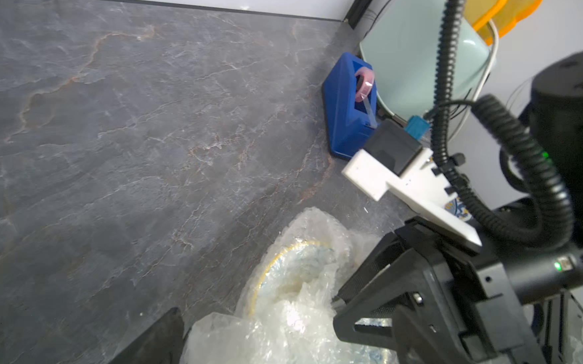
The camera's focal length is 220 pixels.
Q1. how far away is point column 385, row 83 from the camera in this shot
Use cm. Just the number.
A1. 40.5

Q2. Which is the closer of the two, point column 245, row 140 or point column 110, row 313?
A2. point column 110, row 313

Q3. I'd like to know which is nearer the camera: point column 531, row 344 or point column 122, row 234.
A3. point column 531, row 344

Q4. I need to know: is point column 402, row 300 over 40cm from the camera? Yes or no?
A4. no

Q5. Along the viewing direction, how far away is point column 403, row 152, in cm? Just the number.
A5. 14.8

